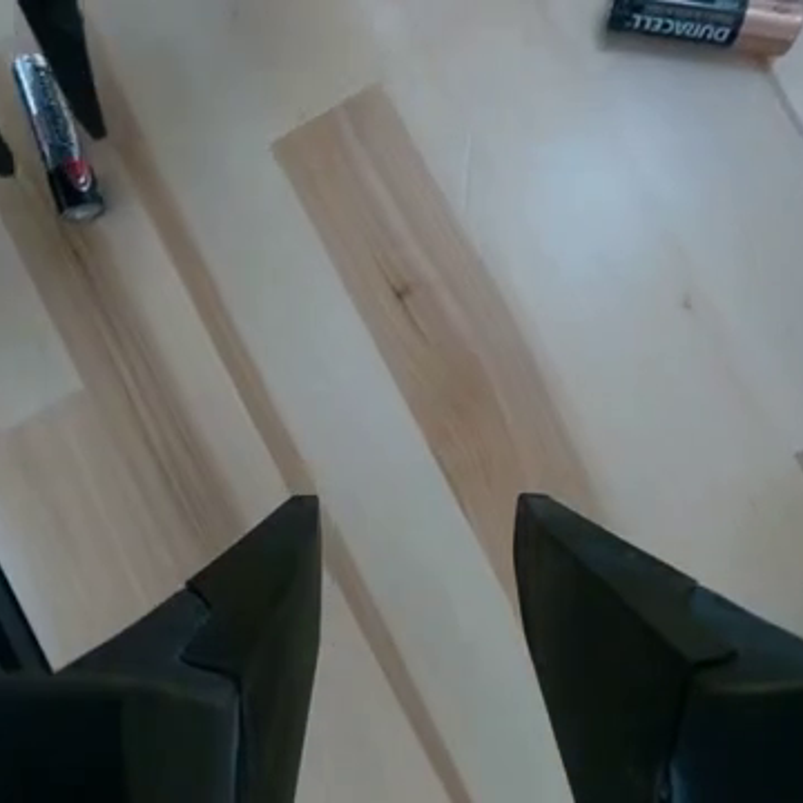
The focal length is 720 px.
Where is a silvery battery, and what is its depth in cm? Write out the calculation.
Pixel: (61, 134)
Endpoints: (29, 54), (84, 216)
Size in the image = sqrt((84 - 29)**2 + (216 - 54)**2) = 171 px
Real size ~ 5.2 cm
Depth = focal length * real size / size in the image = 720 * 5.2 / 171 = 21.9 cm
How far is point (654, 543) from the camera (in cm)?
20.7
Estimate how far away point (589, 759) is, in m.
0.078
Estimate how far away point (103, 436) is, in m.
0.229
